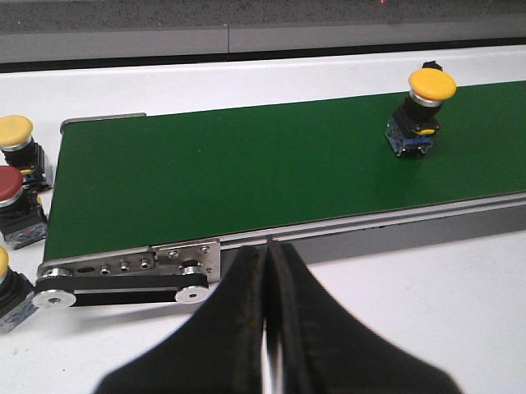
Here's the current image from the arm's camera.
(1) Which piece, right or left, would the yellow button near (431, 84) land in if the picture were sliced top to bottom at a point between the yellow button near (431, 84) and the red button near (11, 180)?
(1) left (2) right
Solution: 2
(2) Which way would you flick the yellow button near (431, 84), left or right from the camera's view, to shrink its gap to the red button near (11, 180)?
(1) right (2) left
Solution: 2
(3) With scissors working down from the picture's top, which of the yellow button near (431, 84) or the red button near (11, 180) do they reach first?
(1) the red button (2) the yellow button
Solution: 2
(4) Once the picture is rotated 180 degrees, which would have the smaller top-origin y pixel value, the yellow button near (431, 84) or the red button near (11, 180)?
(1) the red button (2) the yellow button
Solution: 1
